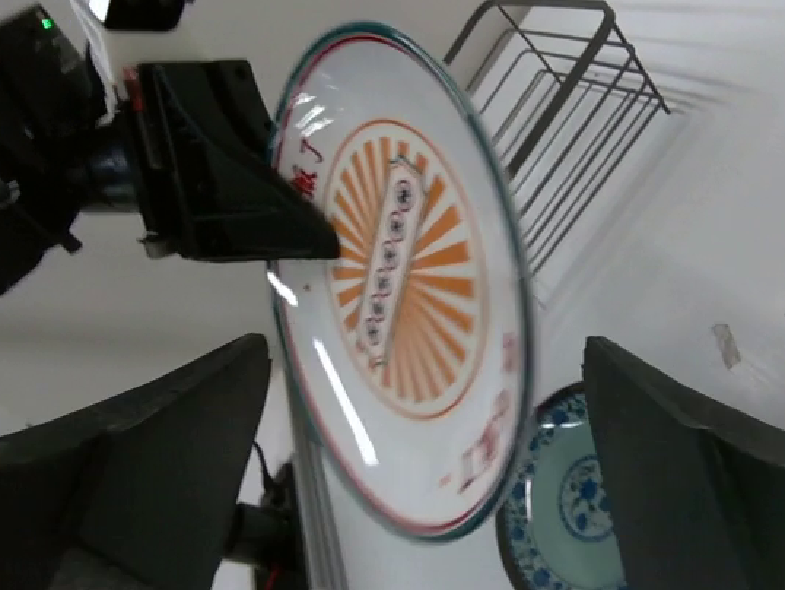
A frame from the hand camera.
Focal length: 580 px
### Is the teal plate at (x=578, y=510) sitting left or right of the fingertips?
right

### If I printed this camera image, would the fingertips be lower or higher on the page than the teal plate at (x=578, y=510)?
higher

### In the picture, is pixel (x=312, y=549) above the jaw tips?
no

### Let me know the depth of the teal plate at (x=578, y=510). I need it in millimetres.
368 millimetres

